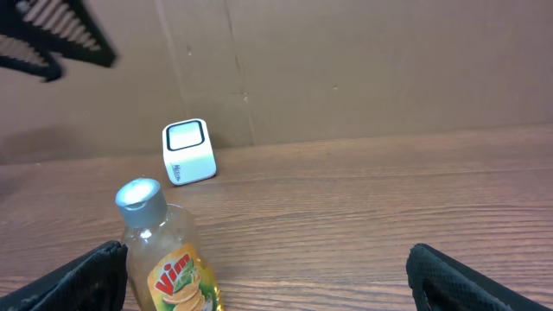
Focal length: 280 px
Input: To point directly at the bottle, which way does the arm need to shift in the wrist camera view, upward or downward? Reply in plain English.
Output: To face the bottle head-on, the arm should shift in its camera frame down.
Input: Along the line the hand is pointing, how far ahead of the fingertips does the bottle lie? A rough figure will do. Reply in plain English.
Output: Along the gripper's pointing direction, the bottle lies ahead of the fingertips by 3 in.
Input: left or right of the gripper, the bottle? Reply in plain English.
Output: Measured against the claw, the bottle lies left.
